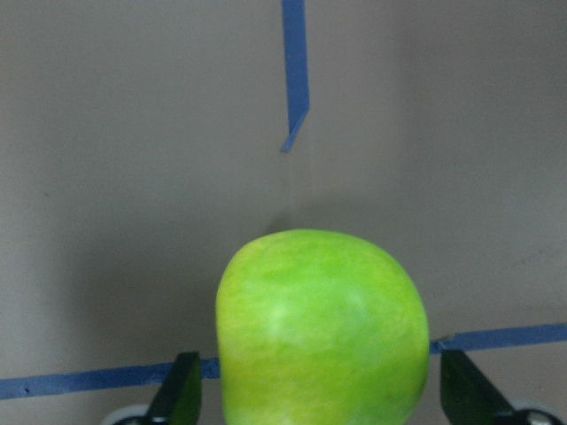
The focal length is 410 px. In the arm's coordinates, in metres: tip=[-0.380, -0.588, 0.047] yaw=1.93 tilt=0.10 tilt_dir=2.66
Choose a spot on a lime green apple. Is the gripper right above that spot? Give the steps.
Lime green apple: at (322, 319)
Spot straight below the gripper: (317, 361)
Offset right in the picture ≈ 0.000 m
Offset up in the picture ≈ 0.020 m
Picture right, in the arm's axes = (cos(yaw), sin(yaw)) = (cos(1.93), sin(1.93)) = (-0.352, 0.936)
Picture up, in the arm's axes = (-sin(yaw), cos(yaw)) = (-0.936, -0.352)
Move = offset right * picture right + offset up * picture up = 0.000 * (-0.352, 0.936) + 0.020 * (-0.936, -0.352) = (-0.019, -0.007) m
Target = tip + move = (-0.380, -0.588) + (-0.019, -0.007) = (-0.399, -0.595) m
Distance to move = sqrt((-0.019)^2 + (-0.007)^2) = 0.02025 m
Lined up (within 0.02 m)? 0.02025 >= 0.02, so no
